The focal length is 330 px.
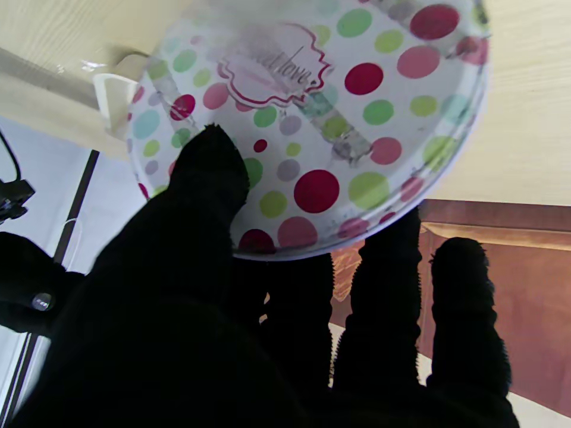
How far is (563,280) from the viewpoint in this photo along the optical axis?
58.6 cm

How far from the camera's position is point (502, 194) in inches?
20.57

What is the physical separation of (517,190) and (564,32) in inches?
13.37

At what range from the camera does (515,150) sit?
36.8 cm

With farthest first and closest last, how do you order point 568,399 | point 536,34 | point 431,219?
point 431,219
point 568,399
point 536,34

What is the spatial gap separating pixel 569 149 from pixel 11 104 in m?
0.932

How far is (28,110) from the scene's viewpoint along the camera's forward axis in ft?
2.185

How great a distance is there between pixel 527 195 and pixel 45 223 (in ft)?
3.895

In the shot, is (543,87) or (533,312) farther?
(533,312)

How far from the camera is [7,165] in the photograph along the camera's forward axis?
2.811 feet

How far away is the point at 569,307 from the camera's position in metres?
0.574

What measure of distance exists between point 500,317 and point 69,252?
1172 millimetres

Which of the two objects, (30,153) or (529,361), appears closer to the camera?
(529,361)

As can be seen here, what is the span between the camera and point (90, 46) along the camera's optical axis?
0.347m

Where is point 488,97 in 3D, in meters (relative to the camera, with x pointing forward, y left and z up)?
(0.285, -0.170, 0.098)

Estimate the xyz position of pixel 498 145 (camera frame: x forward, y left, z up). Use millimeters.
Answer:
(367, -230, 74)

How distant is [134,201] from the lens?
3.716ft

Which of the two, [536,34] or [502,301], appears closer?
[536,34]

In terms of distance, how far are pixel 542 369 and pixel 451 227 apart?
0.982ft

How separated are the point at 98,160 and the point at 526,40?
3.723 ft

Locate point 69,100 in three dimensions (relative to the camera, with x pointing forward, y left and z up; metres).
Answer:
(0.532, 0.372, 0.196)

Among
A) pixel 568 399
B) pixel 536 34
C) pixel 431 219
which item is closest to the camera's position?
pixel 536 34

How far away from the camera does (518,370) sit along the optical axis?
62.2 centimetres
